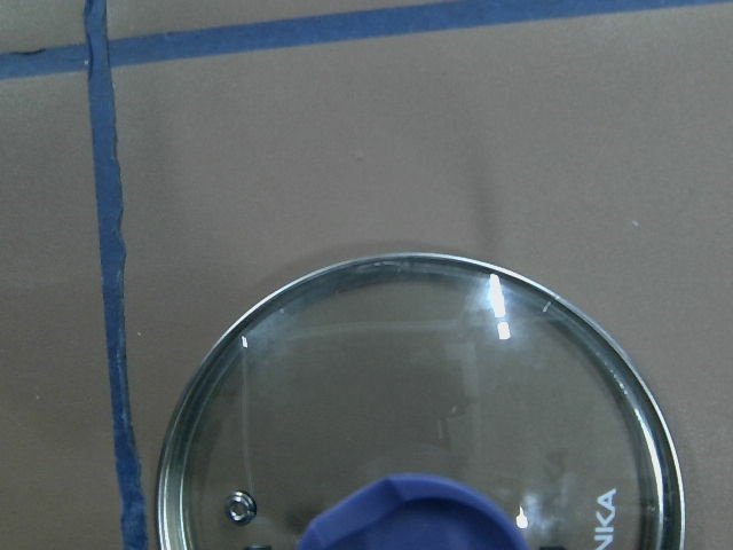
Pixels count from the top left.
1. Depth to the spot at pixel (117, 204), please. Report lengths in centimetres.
It's 19.1 centimetres away.
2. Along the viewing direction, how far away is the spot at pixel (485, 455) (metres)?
The spot at pixel (485, 455) sits about 0.179 metres away.
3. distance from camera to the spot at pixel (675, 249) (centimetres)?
Approximately 18.0 centimetres.
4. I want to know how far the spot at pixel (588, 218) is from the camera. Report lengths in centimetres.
Approximately 18.2 centimetres.
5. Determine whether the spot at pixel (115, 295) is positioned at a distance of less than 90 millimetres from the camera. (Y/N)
N
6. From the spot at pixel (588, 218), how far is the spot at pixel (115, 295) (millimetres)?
Estimated: 168 millimetres.
